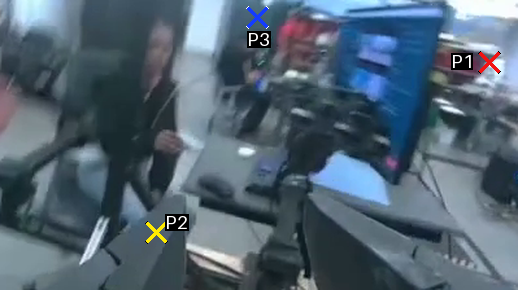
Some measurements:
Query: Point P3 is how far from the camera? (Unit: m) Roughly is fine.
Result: Around 3.7 m
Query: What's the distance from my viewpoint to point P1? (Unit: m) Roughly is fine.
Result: Around 4.3 m
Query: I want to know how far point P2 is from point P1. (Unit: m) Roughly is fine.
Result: Around 4.8 m
